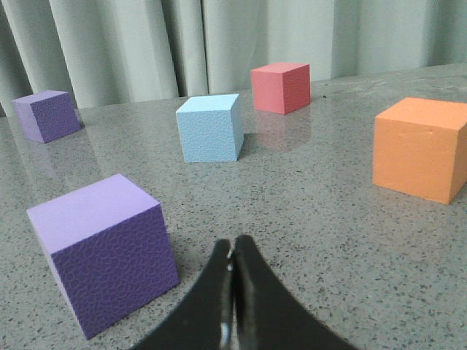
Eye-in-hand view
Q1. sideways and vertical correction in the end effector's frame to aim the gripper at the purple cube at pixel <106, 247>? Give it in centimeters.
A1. The alignment correction needed for the purple cube at pixel <106, 247> in the gripper's own frame is 7.0cm left and 3.7cm down.

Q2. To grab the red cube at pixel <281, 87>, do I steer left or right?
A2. Right, judging by the image.

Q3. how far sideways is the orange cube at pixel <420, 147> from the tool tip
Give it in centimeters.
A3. Approximately 13.7cm right.

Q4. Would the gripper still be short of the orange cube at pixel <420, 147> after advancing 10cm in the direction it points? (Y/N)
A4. Y

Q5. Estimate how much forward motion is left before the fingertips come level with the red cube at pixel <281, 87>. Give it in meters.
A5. 0.408m in the pointing direction.

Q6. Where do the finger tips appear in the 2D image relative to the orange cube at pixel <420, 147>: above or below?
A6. In the 2D image, the finger tips are below the orange cube at pixel <420, 147>.

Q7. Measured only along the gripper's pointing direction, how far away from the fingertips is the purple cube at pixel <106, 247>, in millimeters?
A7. It's 67mm.

